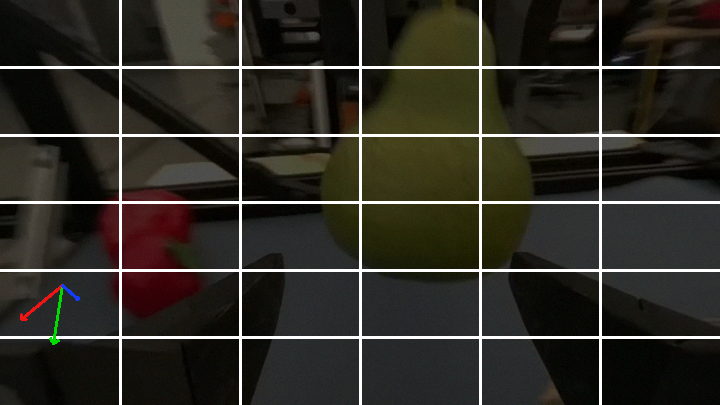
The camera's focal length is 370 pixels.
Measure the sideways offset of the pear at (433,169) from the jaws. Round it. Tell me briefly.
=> 1 centimeter to the right.
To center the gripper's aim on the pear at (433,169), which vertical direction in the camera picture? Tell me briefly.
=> It has to go up to point at the pear at (433,169).
